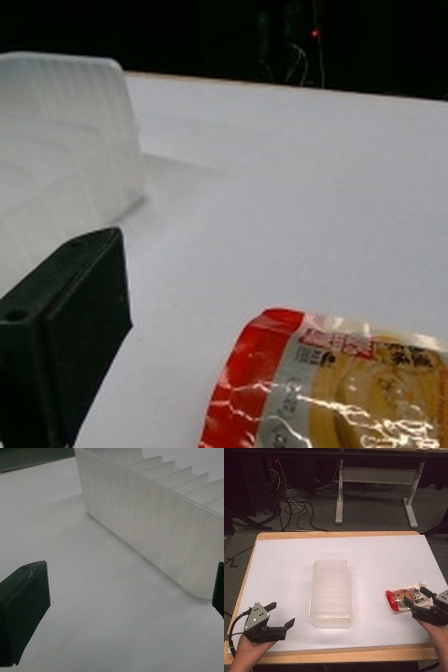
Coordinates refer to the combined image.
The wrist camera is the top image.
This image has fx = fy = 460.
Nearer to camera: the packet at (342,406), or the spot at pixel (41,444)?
The spot at pixel (41,444) is nearer the lens.
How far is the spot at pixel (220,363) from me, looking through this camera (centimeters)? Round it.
It's about 21 centimeters away.
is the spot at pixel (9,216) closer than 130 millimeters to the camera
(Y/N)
N
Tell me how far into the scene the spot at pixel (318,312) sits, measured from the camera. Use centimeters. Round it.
23 centimeters, roughly.
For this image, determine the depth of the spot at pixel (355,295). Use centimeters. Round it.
It's roughly 23 centimeters from the lens.
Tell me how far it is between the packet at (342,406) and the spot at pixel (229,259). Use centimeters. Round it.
It comes to 13 centimeters.
